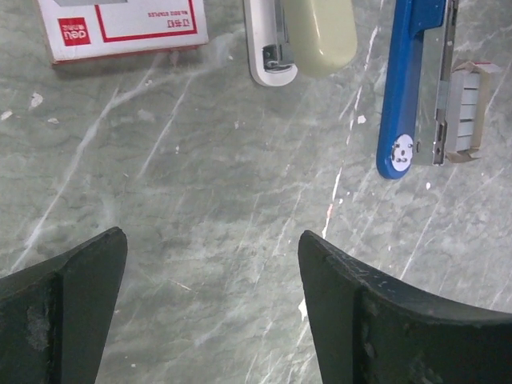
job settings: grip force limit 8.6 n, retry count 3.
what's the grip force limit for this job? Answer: the grip force limit is 8.6 n.
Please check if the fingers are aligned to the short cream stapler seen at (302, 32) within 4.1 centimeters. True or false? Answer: false
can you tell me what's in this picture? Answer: two black gripper fingers reach over a grey-green marbled surface with a red and white box, a cream stapler, a blue stapler and a small open box along the far side.
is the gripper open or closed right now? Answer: it's open
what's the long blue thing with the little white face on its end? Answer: it's a blue stapler.
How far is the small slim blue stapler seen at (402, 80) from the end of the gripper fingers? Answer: The distance separating the small slim blue stapler seen at (402, 80) from the fingertips is 19.3 centimeters.
